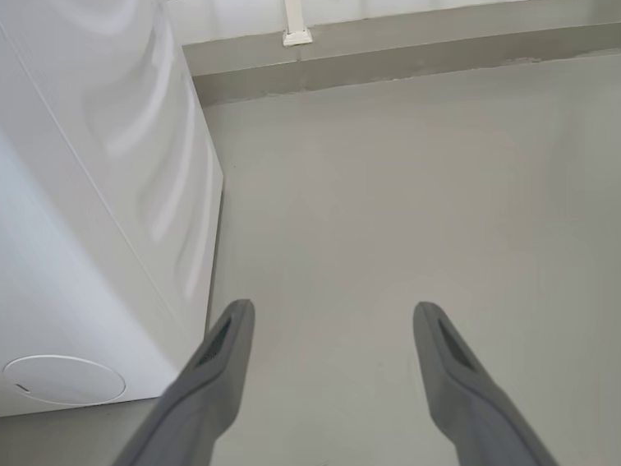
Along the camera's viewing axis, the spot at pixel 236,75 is 877 mm out.
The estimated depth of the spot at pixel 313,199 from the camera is 654 mm.
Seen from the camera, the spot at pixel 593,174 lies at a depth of 608 mm.
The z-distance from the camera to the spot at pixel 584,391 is 377 mm.
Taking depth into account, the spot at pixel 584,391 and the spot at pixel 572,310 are 99 mm apart.
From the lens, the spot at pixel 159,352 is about 359 mm away.
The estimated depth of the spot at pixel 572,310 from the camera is 442 mm.
